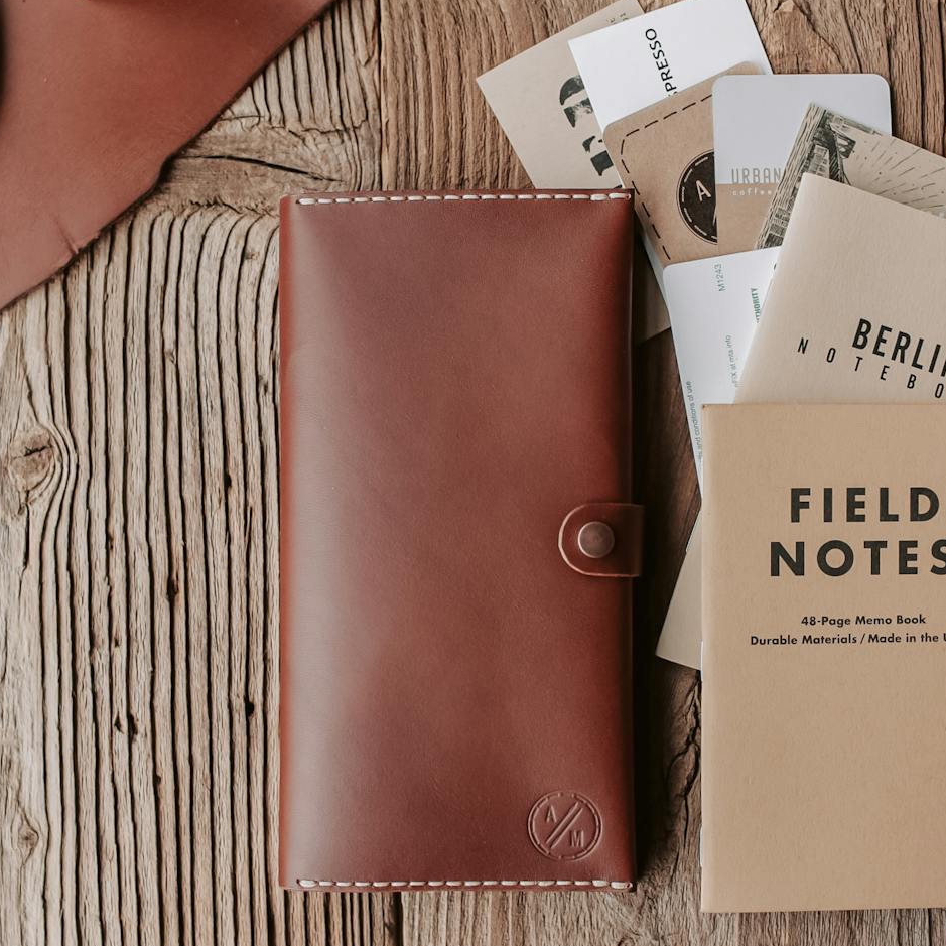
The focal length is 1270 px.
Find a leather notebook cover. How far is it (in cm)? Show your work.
Location: (459, 540)
Edge pixels: (447, 888), (459, 197)
Apparent size = √((459 - 447)² + (888 - 197)²) = 691 px
True size ≈ 19.1 cm
Distance = focal length × true size / apparent size = 1270 × 19.1 / 691 = 35.1 cm
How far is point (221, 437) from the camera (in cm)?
37.6
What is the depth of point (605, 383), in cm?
35.5
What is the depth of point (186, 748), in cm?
37.5
